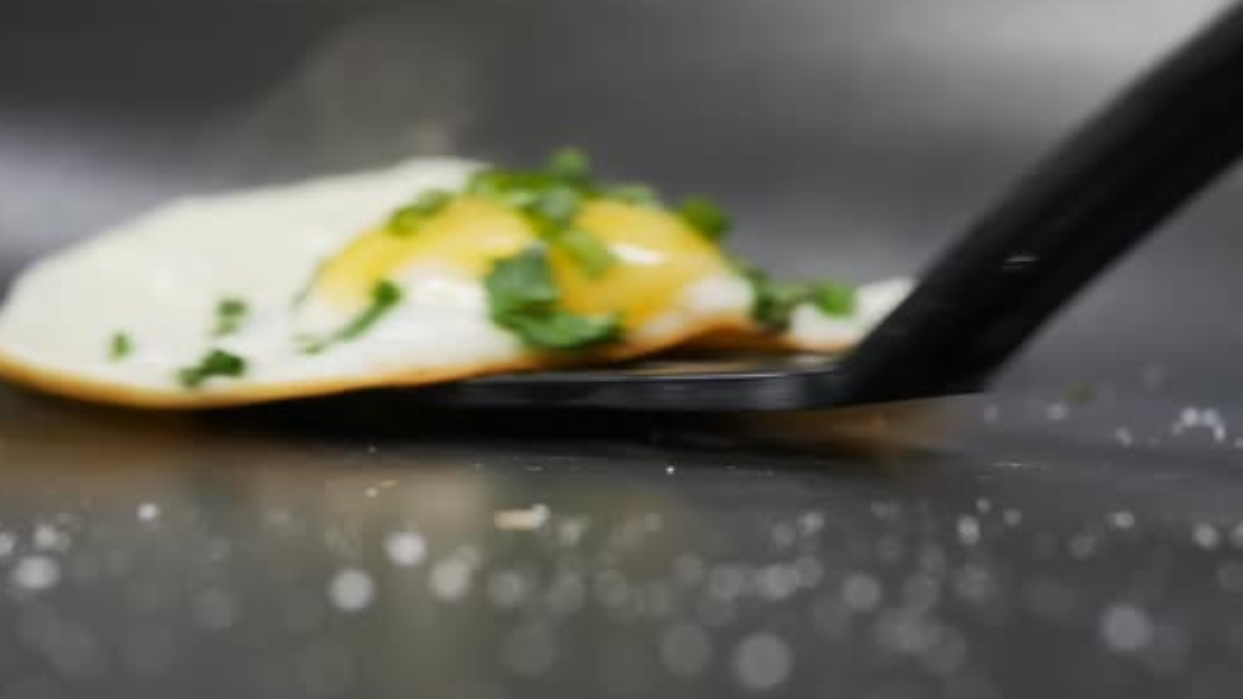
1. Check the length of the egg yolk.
Looks like 4.2 centimetres.
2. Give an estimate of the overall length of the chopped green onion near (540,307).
I'd guess 1.4 centimetres.
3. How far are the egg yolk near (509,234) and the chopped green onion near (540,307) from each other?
Approximately 1.1 centimetres.
